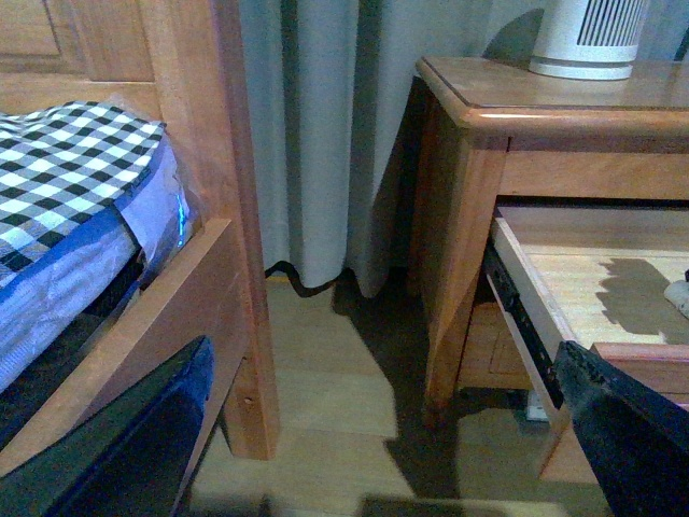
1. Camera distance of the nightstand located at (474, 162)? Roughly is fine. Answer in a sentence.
Along the camera's viewing axis, the nightstand located at (474, 162) is 16 inches out.
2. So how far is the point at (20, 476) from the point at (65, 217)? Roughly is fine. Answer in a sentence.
The point at (20, 476) and the point at (65, 217) sit about 8 inches from each other.
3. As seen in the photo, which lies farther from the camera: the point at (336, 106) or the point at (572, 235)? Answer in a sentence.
Given the point at (336, 106) and the point at (572, 235), the farther one from the lens is the point at (336, 106).
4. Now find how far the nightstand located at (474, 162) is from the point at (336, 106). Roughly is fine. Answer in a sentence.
The vector from the point at (336, 106) to the nightstand located at (474, 162) has a length of 16 inches.
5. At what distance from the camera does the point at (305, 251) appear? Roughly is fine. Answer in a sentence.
The range from the camera to the point at (305, 251) is 37 inches.
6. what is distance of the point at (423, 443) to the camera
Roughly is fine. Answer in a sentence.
The distance from the camera to the point at (423, 443) is 26 inches.
